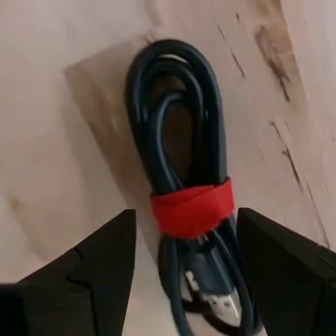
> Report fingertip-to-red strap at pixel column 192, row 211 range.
0.3 cm
